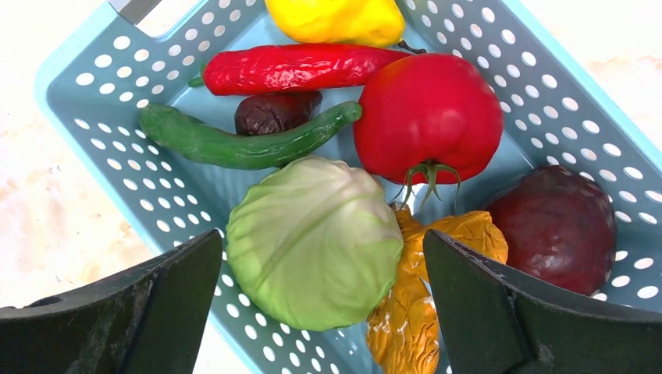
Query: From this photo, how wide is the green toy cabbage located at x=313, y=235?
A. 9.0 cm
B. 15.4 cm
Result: A.
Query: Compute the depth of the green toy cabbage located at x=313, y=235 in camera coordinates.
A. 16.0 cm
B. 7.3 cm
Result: A.
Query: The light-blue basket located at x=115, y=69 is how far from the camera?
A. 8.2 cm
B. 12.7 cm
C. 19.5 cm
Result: C.
